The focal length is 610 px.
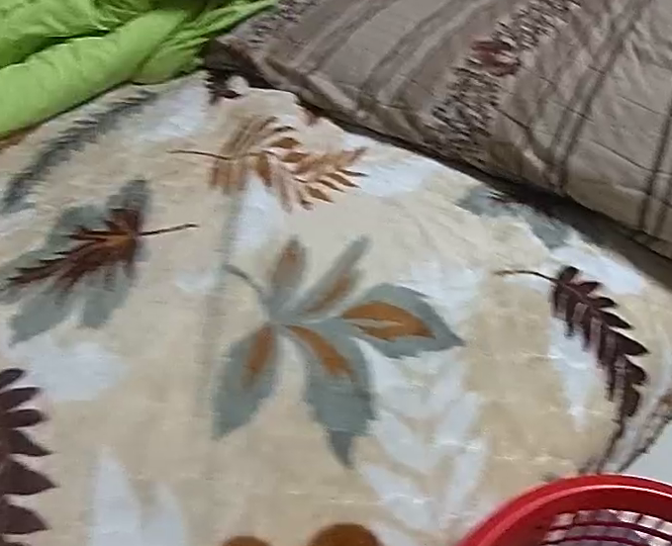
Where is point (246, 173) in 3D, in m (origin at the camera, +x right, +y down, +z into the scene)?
(-0.067, -0.075, 0.448)

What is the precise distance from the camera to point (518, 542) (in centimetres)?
24.7

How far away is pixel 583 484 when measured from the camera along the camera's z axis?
0.825 ft

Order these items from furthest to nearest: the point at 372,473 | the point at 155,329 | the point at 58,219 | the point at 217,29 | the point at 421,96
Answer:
the point at 217,29, the point at 421,96, the point at 58,219, the point at 155,329, the point at 372,473

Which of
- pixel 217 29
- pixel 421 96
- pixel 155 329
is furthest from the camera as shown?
pixel 217 29

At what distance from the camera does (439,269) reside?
389 mm

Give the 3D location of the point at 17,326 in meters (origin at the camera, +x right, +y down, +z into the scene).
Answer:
(-0.184, 0.020, 0.316)

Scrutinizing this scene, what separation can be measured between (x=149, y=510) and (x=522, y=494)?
0.529ft

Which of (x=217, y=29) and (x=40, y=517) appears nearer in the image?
(x=40, y=517)

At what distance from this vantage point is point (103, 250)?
0.38 m

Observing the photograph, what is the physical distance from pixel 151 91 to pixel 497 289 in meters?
0.43

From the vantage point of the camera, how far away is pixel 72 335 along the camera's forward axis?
313mm

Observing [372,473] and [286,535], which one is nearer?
[286,535]

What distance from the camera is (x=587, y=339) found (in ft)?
1.17

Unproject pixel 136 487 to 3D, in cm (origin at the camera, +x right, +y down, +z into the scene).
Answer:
(-8.7, 8.5, 23.7)

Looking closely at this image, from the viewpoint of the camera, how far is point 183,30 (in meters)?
0.64

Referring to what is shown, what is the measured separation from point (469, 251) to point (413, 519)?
0.690ft

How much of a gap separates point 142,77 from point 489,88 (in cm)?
36.5

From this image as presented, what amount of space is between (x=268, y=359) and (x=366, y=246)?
12.6 cm

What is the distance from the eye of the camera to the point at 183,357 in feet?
0.99

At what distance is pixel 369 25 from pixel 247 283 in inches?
14.49

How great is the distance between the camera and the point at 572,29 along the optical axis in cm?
51.0

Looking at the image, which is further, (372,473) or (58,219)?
(58,219)
